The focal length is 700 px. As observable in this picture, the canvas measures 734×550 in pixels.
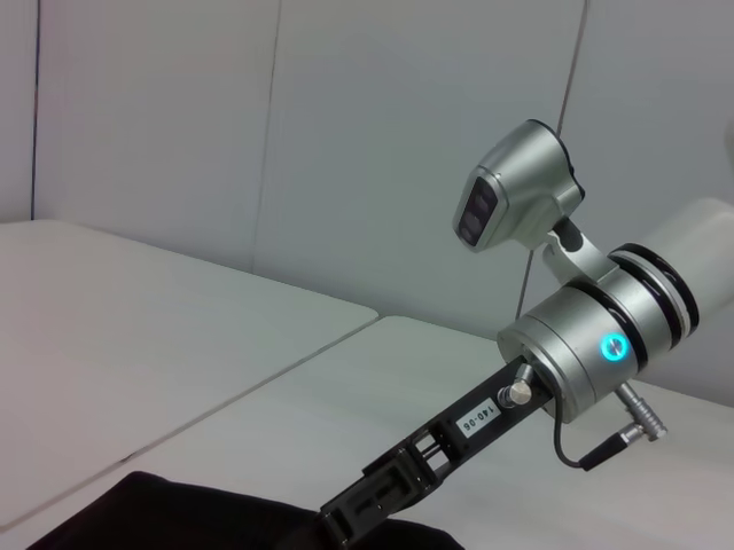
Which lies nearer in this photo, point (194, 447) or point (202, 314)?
point (194, 447)

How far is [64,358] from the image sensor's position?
62.5cm

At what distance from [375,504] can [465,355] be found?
44.8 cm

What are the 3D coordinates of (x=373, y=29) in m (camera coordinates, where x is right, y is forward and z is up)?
(0.018, 0.869, 0.310)

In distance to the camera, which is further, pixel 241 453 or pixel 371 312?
pixel 371 312

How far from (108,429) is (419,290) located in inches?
19.08

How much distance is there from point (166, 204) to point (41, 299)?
0.31 meters

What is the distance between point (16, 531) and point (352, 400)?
0.998 feet

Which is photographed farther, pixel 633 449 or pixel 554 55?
pixel 554 55

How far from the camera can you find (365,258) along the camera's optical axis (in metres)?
0.93

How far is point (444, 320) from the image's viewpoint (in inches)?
35.81

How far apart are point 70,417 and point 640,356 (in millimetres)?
401

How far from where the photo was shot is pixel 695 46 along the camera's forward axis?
29.66 inches

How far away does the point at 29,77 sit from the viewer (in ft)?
3.42

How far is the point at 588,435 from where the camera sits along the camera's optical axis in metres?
0.64

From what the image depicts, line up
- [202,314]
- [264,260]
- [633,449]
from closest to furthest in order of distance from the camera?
[633,449] → [202,314] → [264,260]

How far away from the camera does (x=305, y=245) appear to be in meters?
0.96

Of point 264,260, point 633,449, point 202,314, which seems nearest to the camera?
point 633,449

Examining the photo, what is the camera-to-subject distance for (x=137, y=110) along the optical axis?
1.01 meters

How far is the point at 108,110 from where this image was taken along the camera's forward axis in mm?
1026

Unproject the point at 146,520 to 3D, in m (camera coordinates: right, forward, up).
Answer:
(-0.123, 0.408, -0.140)

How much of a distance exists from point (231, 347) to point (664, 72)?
55.1 centimetres

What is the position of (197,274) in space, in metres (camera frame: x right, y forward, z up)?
(-0.215, 0.935, 0.007)
